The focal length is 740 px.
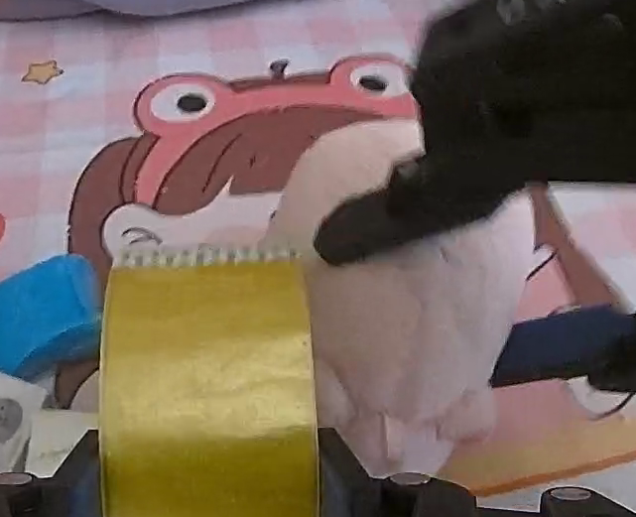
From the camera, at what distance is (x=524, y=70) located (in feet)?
0.398

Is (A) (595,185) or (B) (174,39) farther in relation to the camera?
(B) (174,39)

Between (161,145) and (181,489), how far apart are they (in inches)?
8.12

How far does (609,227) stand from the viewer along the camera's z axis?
0.975 feet

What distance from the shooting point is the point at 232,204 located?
0.941 feet

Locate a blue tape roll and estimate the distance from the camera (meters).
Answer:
(41,314), 0.224 meters

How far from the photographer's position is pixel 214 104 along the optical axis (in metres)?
0.328

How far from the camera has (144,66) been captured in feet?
1.131

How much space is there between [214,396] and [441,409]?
0.222 feet

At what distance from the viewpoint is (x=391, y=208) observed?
161 millimetres

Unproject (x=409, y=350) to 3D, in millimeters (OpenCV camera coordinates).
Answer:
(21, 21, 170)

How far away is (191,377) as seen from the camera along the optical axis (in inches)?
5.19

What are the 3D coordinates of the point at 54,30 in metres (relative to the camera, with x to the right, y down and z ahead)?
(-0.138, -0.123, 0.363)

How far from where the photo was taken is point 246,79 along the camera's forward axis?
13.46 inches

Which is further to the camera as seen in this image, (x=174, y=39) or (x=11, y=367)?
(x=174, y=39)

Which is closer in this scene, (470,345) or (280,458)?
(280,458)

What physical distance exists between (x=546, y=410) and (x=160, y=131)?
19.5 cm

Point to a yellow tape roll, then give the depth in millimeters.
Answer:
(209, 408), 129 millimeters
